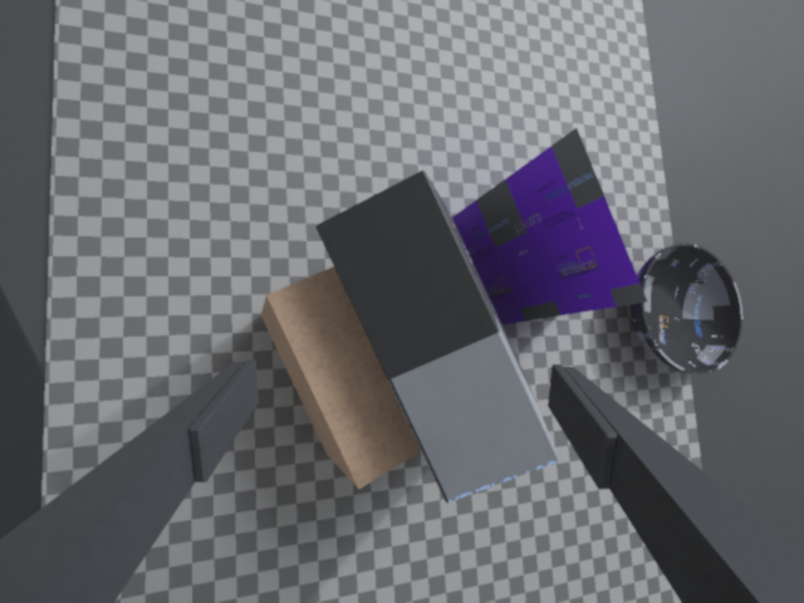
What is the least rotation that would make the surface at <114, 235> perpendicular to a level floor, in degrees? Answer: 90 degrees
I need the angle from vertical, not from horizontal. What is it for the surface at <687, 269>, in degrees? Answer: 45 degrees
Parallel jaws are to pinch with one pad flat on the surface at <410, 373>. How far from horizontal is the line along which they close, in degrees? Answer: 60 degrees
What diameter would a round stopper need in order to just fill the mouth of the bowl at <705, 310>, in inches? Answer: 3 inches
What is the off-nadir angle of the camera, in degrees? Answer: 20 degrees
